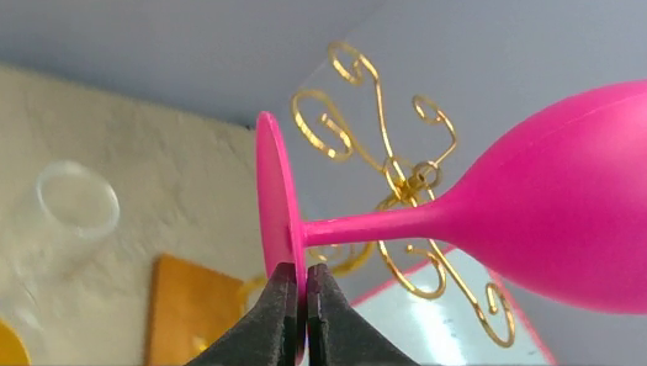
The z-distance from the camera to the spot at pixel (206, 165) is 778mm.
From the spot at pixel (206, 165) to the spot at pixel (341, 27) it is 308mm.
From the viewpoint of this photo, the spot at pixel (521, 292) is 648mm away.
